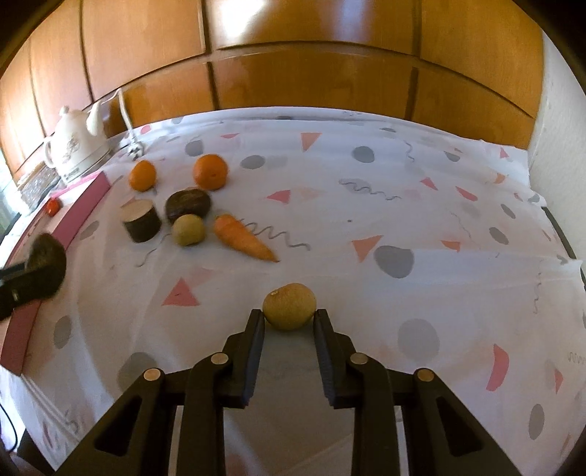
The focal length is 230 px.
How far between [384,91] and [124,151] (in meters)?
0.553

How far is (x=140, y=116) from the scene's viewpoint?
374 mm

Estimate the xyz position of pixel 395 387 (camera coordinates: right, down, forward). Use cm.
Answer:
(3.8, 4.7, 6.4)

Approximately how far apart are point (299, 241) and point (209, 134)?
289mm

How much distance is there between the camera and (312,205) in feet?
0.650

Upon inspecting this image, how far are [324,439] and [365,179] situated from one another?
233 mm

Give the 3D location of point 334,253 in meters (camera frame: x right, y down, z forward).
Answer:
(0.033, -0.001, 0.159)

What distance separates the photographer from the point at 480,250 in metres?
0.148

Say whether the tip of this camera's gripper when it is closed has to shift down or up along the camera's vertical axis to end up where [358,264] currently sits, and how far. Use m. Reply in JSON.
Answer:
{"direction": "up", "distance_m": 0.030}

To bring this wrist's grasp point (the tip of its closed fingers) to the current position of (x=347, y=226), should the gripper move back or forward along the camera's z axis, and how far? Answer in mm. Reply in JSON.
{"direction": "forward", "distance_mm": 49}

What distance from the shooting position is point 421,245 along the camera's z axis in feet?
0.522

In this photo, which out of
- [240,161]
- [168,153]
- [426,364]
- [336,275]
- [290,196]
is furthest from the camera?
[168,153]

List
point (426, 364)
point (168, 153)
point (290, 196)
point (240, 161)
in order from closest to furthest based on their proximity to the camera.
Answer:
point (426, 364), point (290, 196), point (240, 161), point (168, 153)

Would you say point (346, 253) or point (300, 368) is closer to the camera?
point (300, 368)

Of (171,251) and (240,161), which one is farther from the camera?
(240,161)

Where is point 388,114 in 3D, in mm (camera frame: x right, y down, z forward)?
(192, -267, 339)

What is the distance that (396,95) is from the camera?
306 millimetres

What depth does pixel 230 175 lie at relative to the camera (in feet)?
0.784

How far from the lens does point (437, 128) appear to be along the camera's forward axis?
33.0 centimetres

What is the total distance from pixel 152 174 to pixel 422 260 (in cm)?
29.2

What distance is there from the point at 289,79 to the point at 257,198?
29.1cm

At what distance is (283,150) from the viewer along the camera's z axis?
26.3cm

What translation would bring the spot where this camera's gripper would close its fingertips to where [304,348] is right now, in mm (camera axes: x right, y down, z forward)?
(8, 14, -14)

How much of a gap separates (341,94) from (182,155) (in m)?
0.295

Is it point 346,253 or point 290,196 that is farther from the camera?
point 290,196

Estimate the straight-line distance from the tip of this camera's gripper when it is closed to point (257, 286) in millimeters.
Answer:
29

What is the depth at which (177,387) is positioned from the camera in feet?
0.210
